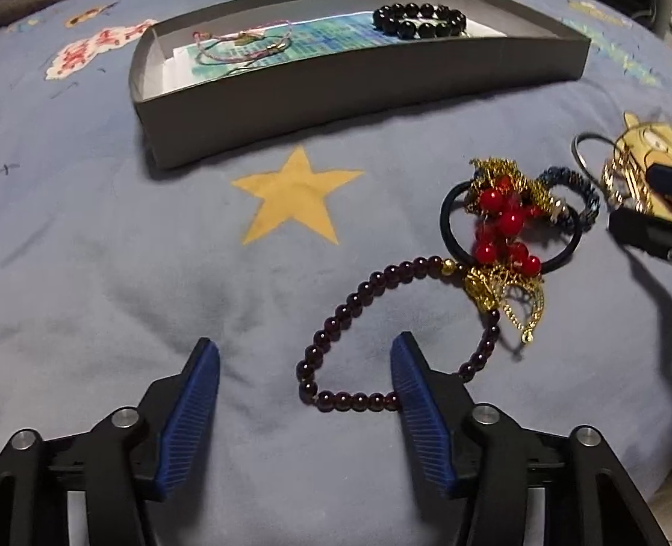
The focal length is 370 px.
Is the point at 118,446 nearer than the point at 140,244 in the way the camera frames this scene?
Yes

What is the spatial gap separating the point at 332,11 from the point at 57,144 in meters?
0.256

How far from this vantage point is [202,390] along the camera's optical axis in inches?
3.70

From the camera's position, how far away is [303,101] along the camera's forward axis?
0.489 feet

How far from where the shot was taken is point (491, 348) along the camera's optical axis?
0.116 m

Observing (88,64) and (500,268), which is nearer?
(500,268)

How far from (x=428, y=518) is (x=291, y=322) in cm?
7.6

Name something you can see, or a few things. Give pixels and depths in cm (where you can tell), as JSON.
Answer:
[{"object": "black bead bracelet", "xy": [419, 20]}, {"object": "grey tray", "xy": [367, 77], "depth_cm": 15.1}, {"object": "blue bead bracelet", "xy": [574, 188]}, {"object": "dark purple bead bracelet", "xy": [354, 330]}]

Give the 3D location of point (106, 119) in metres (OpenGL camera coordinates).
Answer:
(-0.144, 0.097, -0.188)

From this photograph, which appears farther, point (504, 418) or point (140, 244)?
point (140, 244)

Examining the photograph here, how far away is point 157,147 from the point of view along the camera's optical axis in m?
0.139

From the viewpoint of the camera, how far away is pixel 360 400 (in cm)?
10.7

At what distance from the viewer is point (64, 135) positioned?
0.183 metres

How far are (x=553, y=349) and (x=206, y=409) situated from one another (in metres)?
0.116

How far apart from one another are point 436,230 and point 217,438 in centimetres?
10.5

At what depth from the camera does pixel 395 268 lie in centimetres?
12.7

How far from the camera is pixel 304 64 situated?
0.442 ft

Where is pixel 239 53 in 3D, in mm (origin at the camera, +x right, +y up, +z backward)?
(-69, 161, -233)
